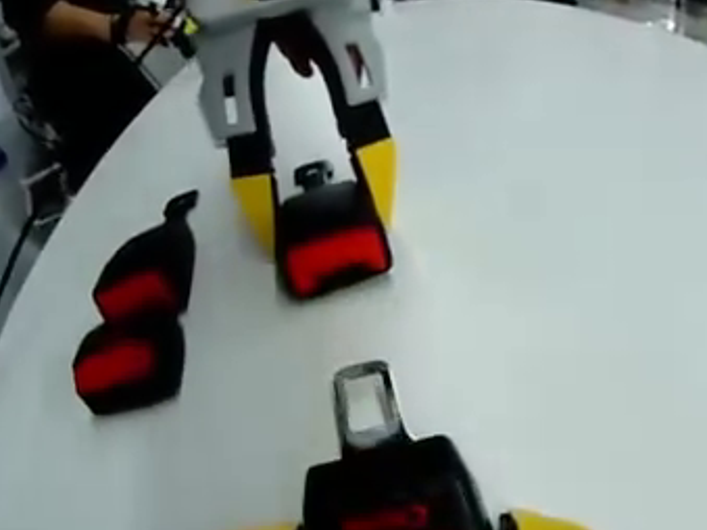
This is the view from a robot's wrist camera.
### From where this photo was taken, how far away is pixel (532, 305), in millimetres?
178 mm

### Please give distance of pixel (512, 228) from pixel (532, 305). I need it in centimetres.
5.9 cm

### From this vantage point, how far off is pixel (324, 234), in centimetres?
19.5 cm

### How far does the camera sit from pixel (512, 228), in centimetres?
22.3 cm

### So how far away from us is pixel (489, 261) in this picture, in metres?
0.206 m

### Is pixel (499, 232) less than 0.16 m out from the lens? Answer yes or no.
No

